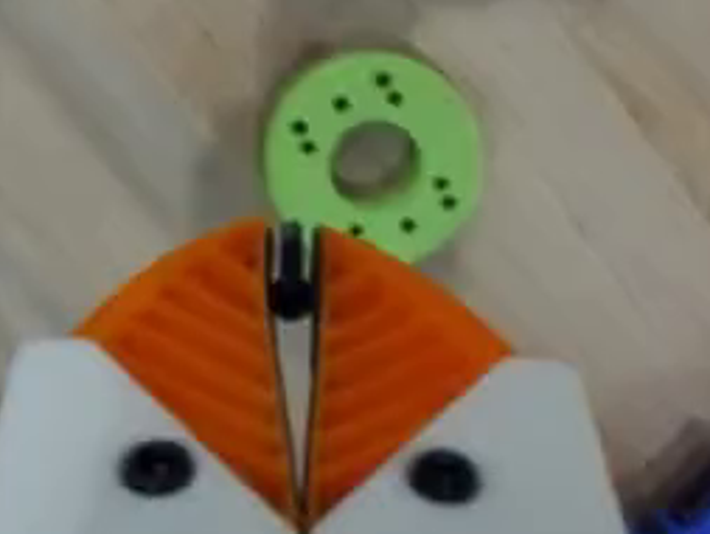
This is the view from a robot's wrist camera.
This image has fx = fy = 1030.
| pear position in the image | pear not visible |
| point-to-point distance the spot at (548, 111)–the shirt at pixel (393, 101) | not in the image |
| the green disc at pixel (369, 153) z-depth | 0.429 meters |
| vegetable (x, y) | vegetable not visible |
